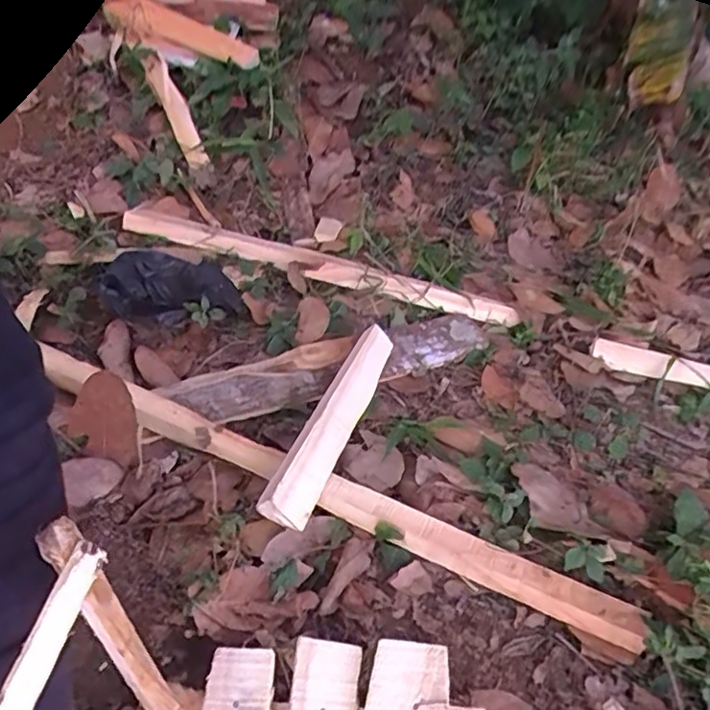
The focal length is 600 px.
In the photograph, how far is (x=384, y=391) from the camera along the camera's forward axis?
825mm

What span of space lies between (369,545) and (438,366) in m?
0.321

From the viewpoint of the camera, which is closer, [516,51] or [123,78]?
[123,78]

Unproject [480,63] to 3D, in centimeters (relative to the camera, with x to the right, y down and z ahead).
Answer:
(25.5, -59.3, 123.1)

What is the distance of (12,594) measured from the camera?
33.7 centimetres

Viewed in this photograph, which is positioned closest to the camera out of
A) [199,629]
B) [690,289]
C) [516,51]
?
[199,629]

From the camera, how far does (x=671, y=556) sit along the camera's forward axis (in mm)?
607

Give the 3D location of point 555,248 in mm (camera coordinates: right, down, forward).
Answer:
(389, -208, 1176)

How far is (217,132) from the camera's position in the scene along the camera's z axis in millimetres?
1131

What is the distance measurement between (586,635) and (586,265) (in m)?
0.702

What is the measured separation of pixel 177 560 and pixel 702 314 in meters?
0.889

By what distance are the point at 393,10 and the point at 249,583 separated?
1215mm

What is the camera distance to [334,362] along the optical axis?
32.67 inches

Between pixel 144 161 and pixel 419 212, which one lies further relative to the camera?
pixel 419 212

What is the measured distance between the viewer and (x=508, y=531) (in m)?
0.631

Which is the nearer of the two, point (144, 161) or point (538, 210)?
point (144, 161)

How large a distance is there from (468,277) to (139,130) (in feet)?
2.133

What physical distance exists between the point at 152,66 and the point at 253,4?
33.1 cm

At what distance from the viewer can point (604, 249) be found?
1.141m

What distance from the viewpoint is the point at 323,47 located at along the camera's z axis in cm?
131.6

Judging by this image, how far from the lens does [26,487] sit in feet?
1.151

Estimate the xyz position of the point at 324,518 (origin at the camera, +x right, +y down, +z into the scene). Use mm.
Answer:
(-32, 175, 647)

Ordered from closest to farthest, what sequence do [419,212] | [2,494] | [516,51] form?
[2,494]
[419,212]
[516,51]
